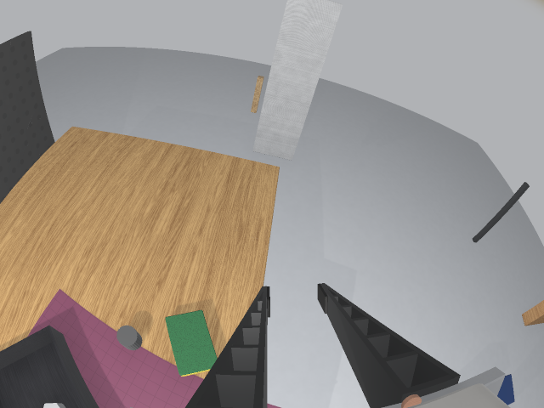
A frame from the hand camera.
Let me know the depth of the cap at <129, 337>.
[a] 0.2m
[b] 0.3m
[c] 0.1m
b

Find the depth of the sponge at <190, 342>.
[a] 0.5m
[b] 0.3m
b

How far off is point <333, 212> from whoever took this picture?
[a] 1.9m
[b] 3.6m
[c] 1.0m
a

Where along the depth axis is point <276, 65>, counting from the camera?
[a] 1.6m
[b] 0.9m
a

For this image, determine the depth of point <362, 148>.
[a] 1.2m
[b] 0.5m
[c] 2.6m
c

